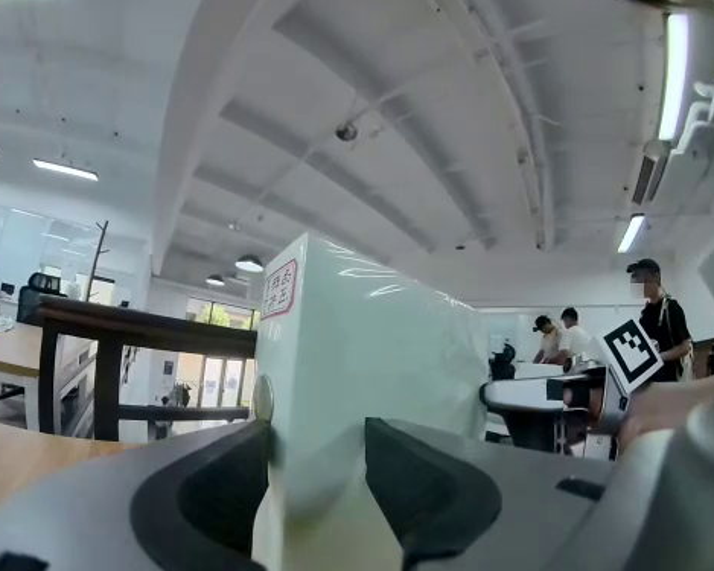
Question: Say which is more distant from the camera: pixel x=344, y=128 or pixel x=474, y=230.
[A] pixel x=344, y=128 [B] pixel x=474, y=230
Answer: B

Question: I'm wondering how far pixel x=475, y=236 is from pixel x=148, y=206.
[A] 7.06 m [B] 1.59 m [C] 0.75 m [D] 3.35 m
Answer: A

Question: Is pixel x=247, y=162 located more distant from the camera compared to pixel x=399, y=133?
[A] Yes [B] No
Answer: A

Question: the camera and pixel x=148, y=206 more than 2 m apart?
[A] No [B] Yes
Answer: B

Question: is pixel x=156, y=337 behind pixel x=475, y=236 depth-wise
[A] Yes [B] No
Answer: B

